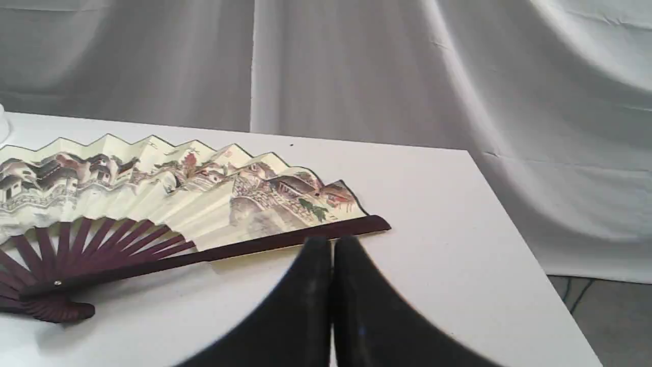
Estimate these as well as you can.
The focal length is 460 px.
When you look at this picture and think about how far things are from the camera, which would you say is nearer, the spot at (x=46, y=149) or the spot at (x=416, y=19)? Reply in plain English.
It's the spot at (x=46, y=149).
When you look at this picture and think about how far things are from the camera, which would you say is nearer, the spot at (x=327, y=108) or the spot at (x=258, y=316)? Reply in plain English.
It's the spot at (x=258, y=316).
When you look at this picture and think about how far things are from the camera, which would you say is nearer, the spot at (x=260, y=272) or the spot at (x=487, y=109)? Reply in plain English.
It's the spot at (x=260, y=272).
